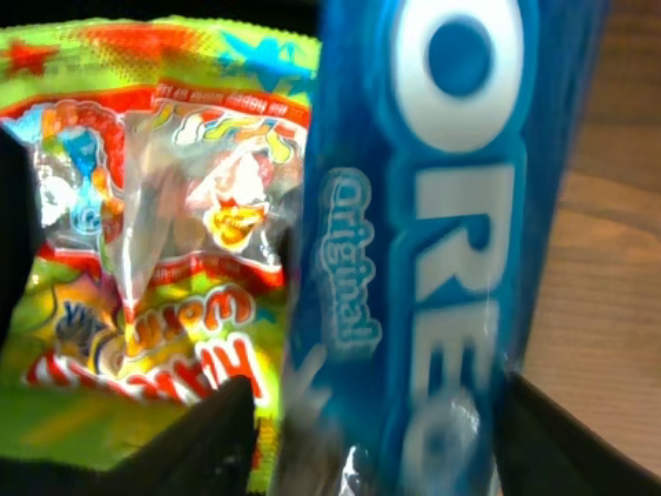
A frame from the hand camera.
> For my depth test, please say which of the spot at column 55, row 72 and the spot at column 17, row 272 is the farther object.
The spot at column 17, row 272.
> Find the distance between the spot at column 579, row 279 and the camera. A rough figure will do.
175 millimeters.
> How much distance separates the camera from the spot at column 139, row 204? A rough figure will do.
162 millimeters.
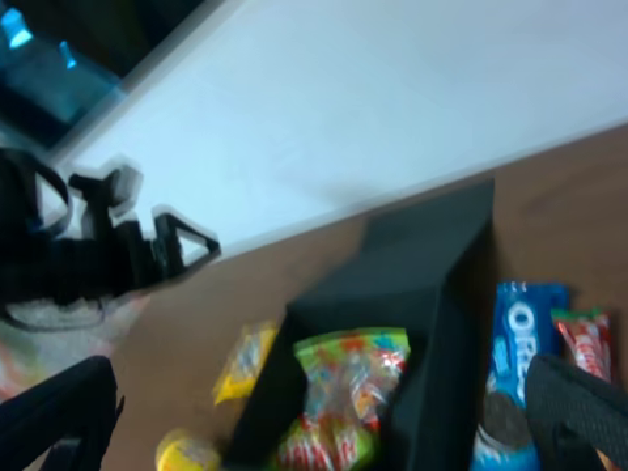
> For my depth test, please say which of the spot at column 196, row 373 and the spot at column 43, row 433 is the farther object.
The spot at column 196, row 373.
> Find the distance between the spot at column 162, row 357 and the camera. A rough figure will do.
761 millimeters.
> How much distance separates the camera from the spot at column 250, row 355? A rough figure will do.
549 millimeters.
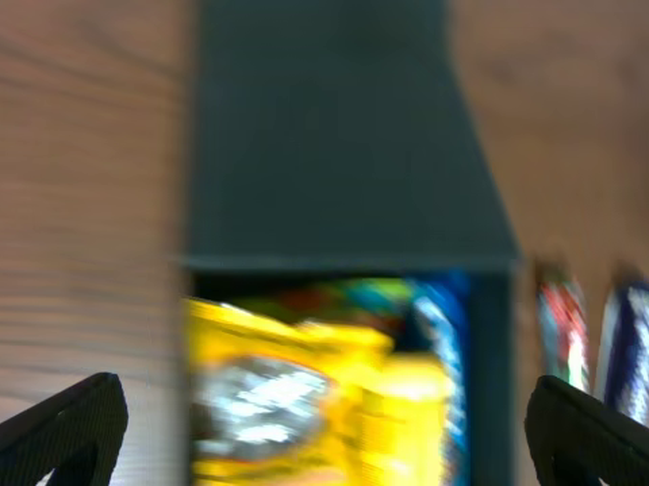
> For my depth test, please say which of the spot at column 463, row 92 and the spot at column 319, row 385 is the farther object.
The spot at column 463, row 92.
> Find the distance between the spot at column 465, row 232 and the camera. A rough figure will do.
261 millimeters.
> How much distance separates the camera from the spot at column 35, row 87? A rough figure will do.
278 millimeters.
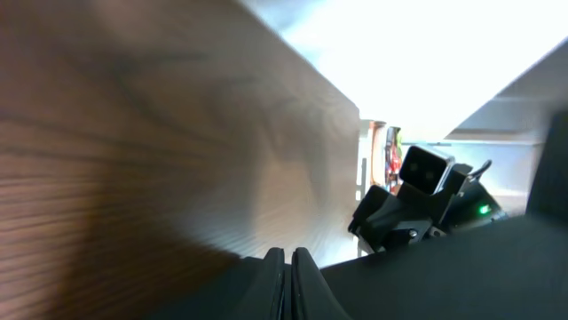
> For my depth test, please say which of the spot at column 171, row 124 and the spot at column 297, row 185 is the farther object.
The spot at column 297, row 185.
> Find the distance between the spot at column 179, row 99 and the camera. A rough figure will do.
216 millimeters.
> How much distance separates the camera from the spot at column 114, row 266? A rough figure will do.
174 millimeters.
